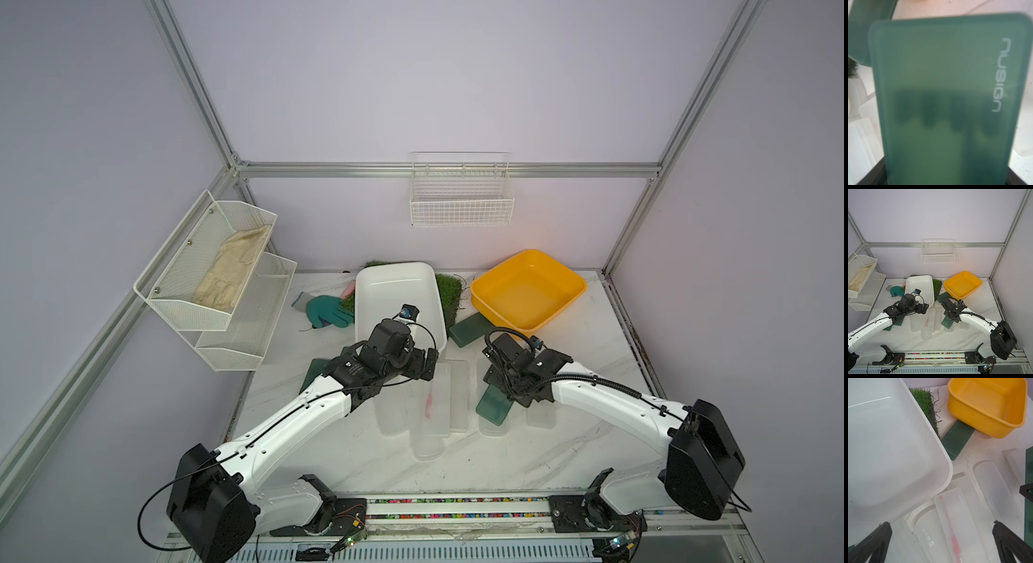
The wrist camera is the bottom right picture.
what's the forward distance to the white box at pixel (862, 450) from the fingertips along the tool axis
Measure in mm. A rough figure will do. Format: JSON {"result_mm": 203}
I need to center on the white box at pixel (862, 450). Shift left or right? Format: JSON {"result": "left"}
